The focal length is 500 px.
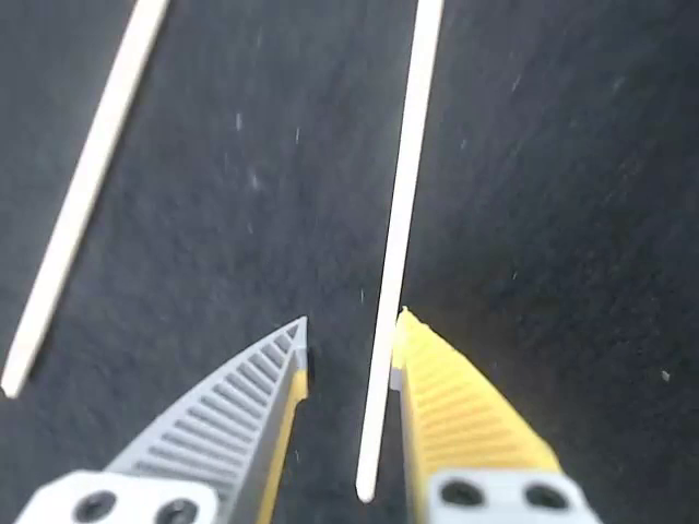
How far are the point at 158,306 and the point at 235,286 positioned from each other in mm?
24

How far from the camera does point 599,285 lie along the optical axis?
14.4cm

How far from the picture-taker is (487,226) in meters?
0.142

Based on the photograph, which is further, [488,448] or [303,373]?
[303,373]

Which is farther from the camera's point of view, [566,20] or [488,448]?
[566,20]

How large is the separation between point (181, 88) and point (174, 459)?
0.322 feet

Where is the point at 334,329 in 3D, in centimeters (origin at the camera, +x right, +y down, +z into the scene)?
(-0.1, 2.2, 14.9)

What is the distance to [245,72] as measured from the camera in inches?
5.40

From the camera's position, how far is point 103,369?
0.153 m

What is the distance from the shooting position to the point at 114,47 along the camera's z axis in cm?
13.7

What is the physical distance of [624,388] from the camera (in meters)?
0.150

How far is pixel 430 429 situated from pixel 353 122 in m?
0.084

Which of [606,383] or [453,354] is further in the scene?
[606,383]

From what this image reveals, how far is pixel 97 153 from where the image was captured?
0.142 metres

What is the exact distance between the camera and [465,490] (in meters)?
0.076

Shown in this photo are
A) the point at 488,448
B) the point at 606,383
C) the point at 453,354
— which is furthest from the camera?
the point at 606,383

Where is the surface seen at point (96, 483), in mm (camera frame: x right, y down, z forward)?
(-36, 34, 74)

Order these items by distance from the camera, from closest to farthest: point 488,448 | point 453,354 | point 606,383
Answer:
point 488,448
point 453,354
point 606,383

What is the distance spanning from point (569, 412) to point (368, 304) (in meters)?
0.070

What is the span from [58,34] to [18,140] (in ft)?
0.105

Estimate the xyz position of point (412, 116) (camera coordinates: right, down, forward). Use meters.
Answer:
(0.021, -0.038, 0.137)

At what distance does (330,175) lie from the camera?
141mm

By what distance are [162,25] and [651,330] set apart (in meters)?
0.164
